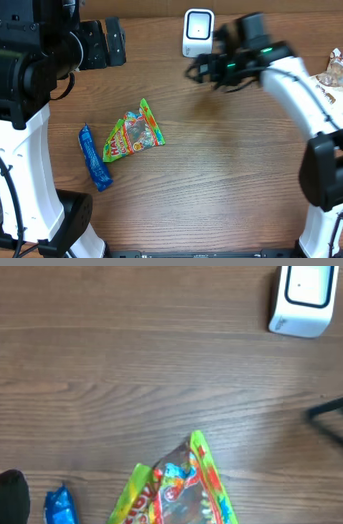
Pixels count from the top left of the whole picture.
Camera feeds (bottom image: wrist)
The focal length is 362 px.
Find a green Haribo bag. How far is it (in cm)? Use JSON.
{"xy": [173, 513], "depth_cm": 44.6}
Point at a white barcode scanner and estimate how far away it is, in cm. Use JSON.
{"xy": [306, 290], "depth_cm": 55.0}
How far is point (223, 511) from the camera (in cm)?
47.7
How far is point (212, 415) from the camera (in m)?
0.540
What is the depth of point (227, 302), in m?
0.604
